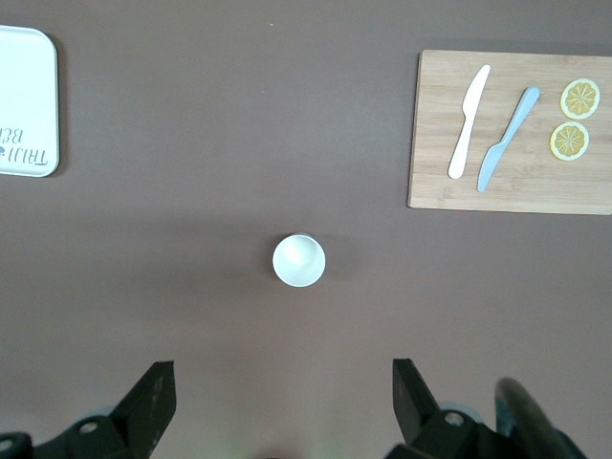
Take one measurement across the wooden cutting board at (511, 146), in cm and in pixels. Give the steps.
Physical size ≈ 24.0 cm
Edges: (509, 210), (516, 53)
Size in pixels = sqrt((516 - 509)^2 + (210 - 53)^2) = 157 px
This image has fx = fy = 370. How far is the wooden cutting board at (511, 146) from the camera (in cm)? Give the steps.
Depth = focal length * physical size / size in pixels = 370 * 24.0 / 157 = 56.6 cm
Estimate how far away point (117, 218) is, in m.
0.608
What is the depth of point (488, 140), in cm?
57.7
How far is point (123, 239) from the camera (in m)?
0.613
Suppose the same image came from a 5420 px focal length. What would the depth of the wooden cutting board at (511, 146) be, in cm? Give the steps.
Depth = focal length * physical size / size in pixels = 5420 * 24.0 / 157 = 828.5 cm
